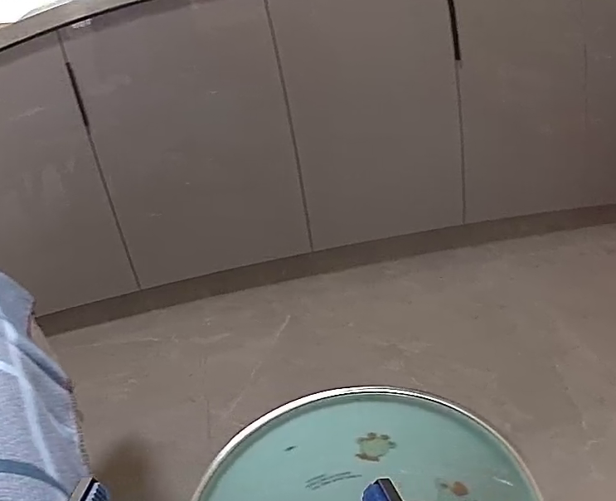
Is pixel 173,25 less than 200 centimeters away from where the picture was taken?
A) No
B) Yes
Answer: B)
Which lies at the greater depth: the mint-green basin at 313,445 or pixel 514,234?
A) the mint-green basin at 313,445
B) pixel 514,234
Answer: B)
Is pixel 368,175 more distant from the camera than 86 centimeters?
A) Yes
B) No
Answer: A)
From this vantage point, how far off is pixel 327,318?
A) 112 centimeters
B) 25 centimeters
C) 53 centimeters
D) 238 centimeters
Answer: A)
At what distance from the camera does pixel 565,7 appear?
A) 108 centimeters
B) 182 centimeters
Answer: A)
